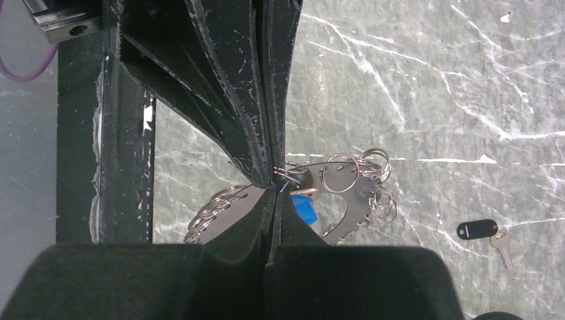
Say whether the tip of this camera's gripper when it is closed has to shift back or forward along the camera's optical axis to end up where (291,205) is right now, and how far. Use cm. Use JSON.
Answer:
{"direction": "back", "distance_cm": 3.4}

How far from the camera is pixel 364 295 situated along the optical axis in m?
0.030

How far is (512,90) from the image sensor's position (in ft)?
1.183

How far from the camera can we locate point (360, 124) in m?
0.362

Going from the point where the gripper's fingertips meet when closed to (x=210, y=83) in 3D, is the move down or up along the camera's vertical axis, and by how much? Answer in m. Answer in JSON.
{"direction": "up", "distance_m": 0.046}

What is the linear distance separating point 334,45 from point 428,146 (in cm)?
17.3

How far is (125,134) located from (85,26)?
292 millimetres

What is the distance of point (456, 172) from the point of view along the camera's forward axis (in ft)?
1.191

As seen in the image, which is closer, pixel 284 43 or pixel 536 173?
pixel 284 43

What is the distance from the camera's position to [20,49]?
0.356 metres

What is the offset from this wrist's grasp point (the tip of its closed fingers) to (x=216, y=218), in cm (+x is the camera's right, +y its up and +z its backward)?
(-3.3, -1.4, -1.1)

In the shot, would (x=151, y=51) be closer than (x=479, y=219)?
Yes

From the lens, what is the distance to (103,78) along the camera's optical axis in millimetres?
356

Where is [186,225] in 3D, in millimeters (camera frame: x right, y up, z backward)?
(-128, -84, -364)

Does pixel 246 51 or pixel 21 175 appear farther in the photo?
pixel 21 175

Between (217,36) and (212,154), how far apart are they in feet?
0.981

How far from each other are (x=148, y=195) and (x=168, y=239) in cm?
6.0

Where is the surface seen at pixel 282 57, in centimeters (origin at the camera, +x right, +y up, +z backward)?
(-0.2, 3.4, -9.6)

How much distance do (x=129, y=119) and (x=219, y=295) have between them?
375mm

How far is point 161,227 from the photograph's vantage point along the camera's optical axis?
0.365m

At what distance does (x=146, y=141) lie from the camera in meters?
0.362

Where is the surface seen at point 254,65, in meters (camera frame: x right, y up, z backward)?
(-0.010, 0.029, -0.090)

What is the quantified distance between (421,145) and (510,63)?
0.152 m

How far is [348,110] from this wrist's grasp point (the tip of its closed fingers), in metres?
0.240

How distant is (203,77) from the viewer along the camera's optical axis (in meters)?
0.105
